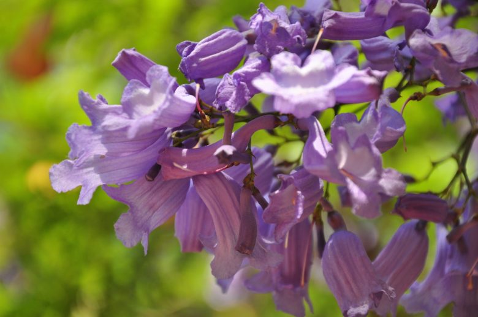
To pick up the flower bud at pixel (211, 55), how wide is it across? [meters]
0.011 meters
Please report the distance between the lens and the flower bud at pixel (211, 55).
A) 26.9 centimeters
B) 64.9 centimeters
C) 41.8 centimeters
A) 26.9 centimeters
